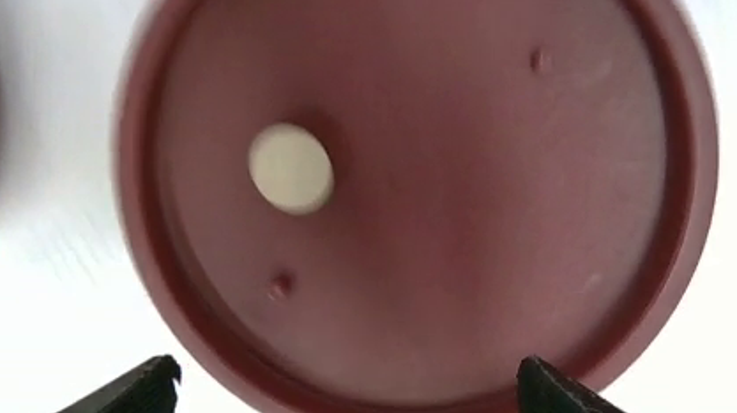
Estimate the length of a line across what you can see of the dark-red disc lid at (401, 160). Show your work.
True size: about 14.6 cm
Edge pixels: (153, 296), (677, 10)
Size in pixels = sqrt((677 - 153)^2 + (296 - 10)^2) = 597 px
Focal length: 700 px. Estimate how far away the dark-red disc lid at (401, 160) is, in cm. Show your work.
Depth = focal length * true size / size in pixels = 700 * 14.6 / 597 = 17.1 cm
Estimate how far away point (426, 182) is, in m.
0.18
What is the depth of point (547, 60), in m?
0.16
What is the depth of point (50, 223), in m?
0.26
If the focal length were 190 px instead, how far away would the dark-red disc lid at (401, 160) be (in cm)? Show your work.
Depth = focal length * true size / size in pixels = 190 * 14.6 / 597 = 4.6 cm
